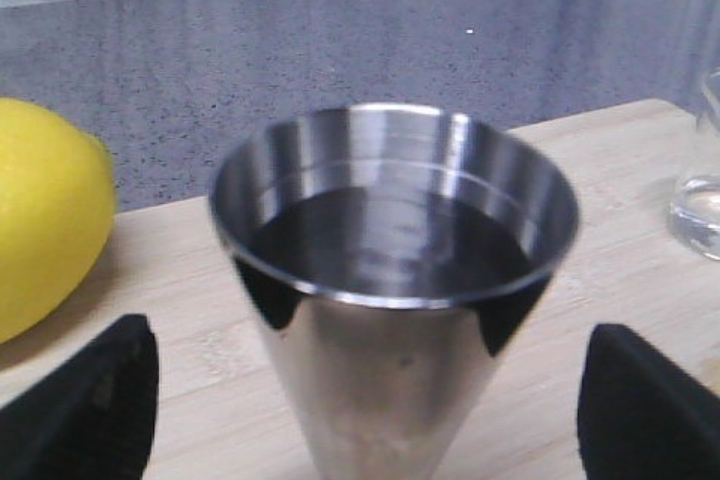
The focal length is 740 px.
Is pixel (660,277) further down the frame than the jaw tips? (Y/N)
N
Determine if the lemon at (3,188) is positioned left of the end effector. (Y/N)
Y
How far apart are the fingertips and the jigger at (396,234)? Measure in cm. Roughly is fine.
2 cm
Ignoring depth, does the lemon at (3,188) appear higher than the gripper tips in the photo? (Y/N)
Y
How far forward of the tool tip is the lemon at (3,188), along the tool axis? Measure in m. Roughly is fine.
0.09 m
